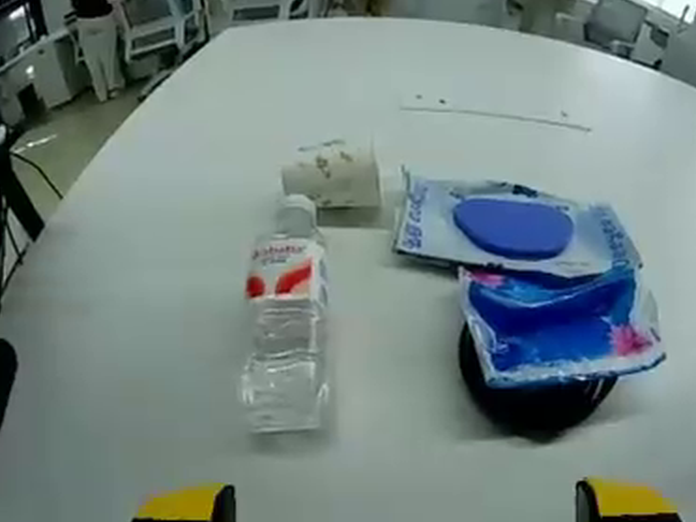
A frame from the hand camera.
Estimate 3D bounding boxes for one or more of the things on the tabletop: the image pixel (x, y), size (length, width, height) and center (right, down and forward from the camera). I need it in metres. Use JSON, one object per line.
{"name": "clear plastic bottle", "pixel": [283, 386], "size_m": [0.165, 0.051, 0.057], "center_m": [-0.035, 0.026, 0.261]}
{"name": "blue and white packet", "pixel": [539, 330], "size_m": [0.142, 0.097, 0.057], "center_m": [0.139, 0.041, 0.237]}

